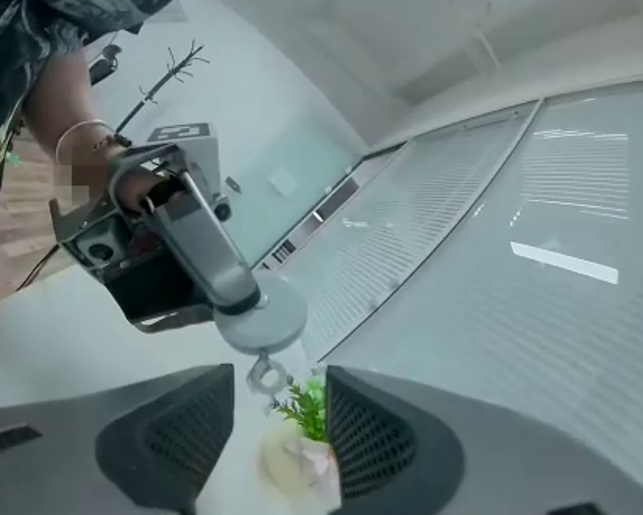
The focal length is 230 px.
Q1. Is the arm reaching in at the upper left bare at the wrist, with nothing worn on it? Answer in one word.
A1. No

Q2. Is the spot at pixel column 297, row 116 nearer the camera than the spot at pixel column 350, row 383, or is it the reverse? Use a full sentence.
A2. The spot at pixel column 297, row 116 and the spot at pixel column 350, row 383 differ in depth, and the closer of them is the spot at pixel column 350, row 383.

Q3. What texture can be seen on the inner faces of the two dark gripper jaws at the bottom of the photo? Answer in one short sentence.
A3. They have a grid-like pattern of small holes or dimples.

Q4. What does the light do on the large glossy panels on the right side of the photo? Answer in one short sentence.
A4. It reflects off them as bright streaks and striped patches.

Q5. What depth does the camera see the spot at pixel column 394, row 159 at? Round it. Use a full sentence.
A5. Along the camera's viewing axis, the spot at pixel column 394, row 159 is 1.7 metres out.

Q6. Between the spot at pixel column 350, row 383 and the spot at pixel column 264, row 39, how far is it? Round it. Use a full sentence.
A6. Between the spot at pixel column 264, row 39 and the spot at pixel column 350, row 383, the distance is 3.1 metres.

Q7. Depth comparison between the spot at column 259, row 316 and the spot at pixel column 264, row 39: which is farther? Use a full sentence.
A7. Seen from the camera, of the spot at column 259, row 316 and the spot at pixel column 264, row 39 the further one is the spot at pixel column 264, row 39.

